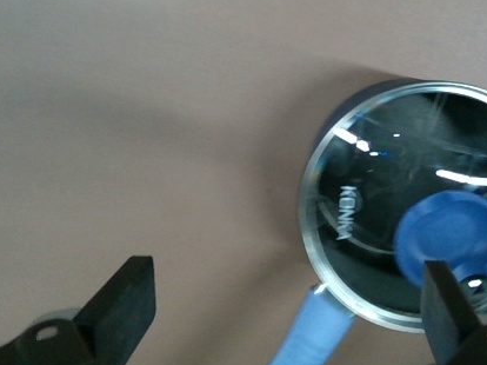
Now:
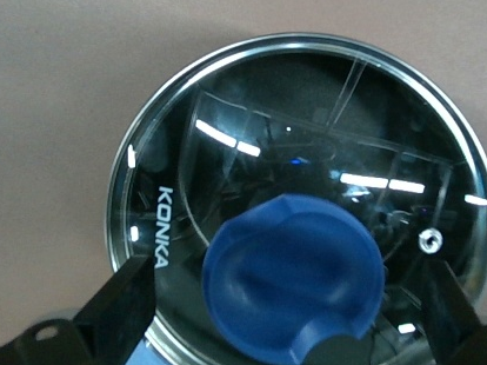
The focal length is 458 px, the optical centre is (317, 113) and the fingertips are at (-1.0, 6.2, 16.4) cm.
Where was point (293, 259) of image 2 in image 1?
[449, 228]
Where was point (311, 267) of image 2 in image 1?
[460, 233]
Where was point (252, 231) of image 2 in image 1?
[426, 213]
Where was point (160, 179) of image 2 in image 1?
[341, 181]
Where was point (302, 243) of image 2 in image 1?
[455, 219]
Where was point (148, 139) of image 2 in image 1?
[328, 155]
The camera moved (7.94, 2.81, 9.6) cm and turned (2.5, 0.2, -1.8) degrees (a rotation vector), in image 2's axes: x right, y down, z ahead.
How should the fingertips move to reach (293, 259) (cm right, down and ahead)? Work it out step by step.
Same point in image 1: (449, 228)
Lens distortion: small
Corrected for the turn = (449, 228) rotated by (-2.5, -0.2, 1.8) degrees = (445, 253)
Parallax in x = 445 − 293 = 152 px
Pixels from centre = 445 − 317 = 128 px
Depth = (focal length × move right − pixels from centre × move ahead) ÷ parallax = (458 × 7.94 − 128 × 9.6) ÷ 152 = (3636.52 − 1228.8) ÷ 152 = 2407.72 ÷ 152 = 15.8 cm
Right of the camera = (x − centre x) × depth ÷ focal length = (293 − 317) × 15.8 ÷ 458 = -0.8 cm
Down from the camera = (y − centre y) × depth ÷ focal length = (259 − 113) × 15.8 ÷ 458 = 5.0 cm
Offset = (right, down, depth) − fingertips = (-0.8, 5.0, 15.8) − (-1.0, 6.2, 16.4) = (0.2, -1.2, -0.6) cm
Between the fingers? maybe
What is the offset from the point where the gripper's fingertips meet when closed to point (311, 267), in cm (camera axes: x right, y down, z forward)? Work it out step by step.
Same point in image 1: (460, 233)
Lens distortion: small
Corrected for the turn = (460, 233) rotated by (-2.5, -0.2, 1.8) degrees = (456, 259)
Parallax in x = 456 − 311 = 145 px
Pixels from centre = 456 − 317 = 139 px
Depth = (focal length × move right − pixels from centre × move ahead) ÷ parallax = (458 × 7.94 − 139 × 9.6) ÷ 145 = (3636.52 − 1334.4) ÷ 145 = 2302.12 ÷ 145 = 15.9 cm
Right of the camera = (x − centre x) × depth ÷ focal length = (311 − 317) × 15.9 ÷ 458 = -0.2 cm
Down from the camera = (y − centre y) × depth ÷ focal length = (267 − 113) × 15.9 ÷ 458 = 5.3 cm
Offset = (right, down, depth) − fingertips = (-0.2, 5.3, 15.9) − (-1.0, 6.2, 16.4) = (0.8, -0.9, -0.5) cm
Between the fingers? yes
